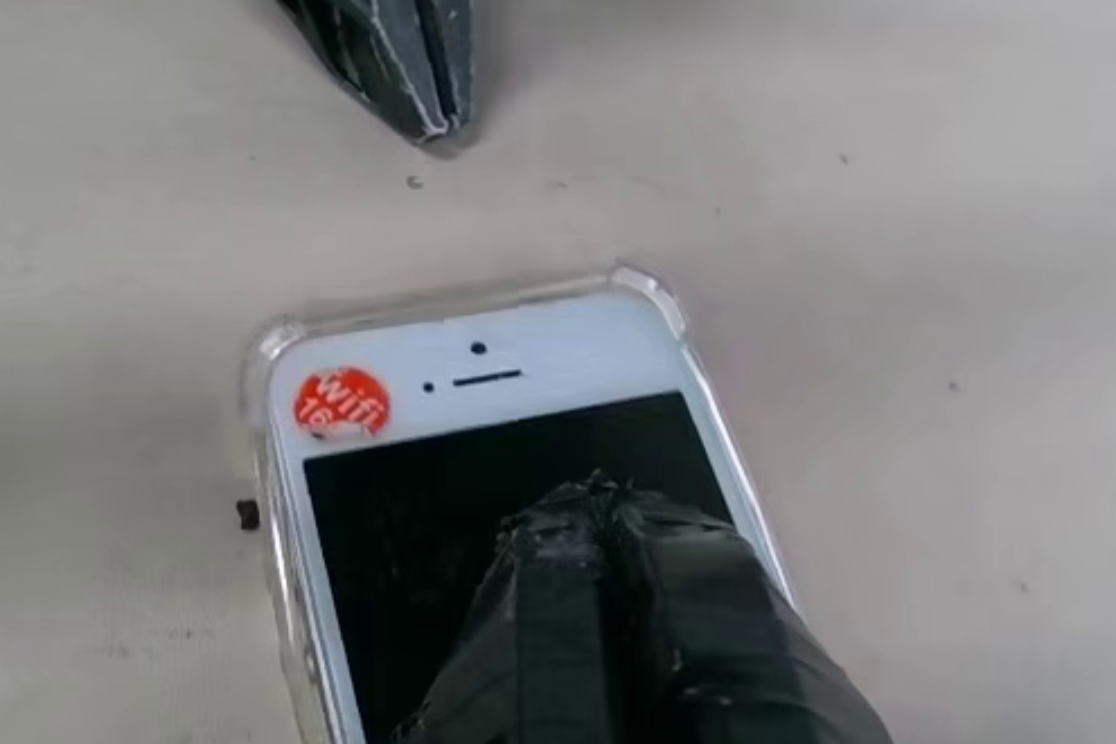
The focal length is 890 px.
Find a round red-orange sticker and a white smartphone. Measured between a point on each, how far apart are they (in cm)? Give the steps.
Round red-orange sticker: at (341, 402), depth: about 10.4 cm
White smartphone: at (420, 431), depth: about 10.4 cm
Difference in the image plane: about 1.0 cm
Depth difference = 10.4 - 10.4 = 0.0 cm
Distance = sqrt(difference in the image plane^2 + depth difference^2) = sqrt(1.0^2 + 0.0^2) = 1.0 cm
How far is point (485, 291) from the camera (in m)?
0.12
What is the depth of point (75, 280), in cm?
10.5
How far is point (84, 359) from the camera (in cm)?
10.2
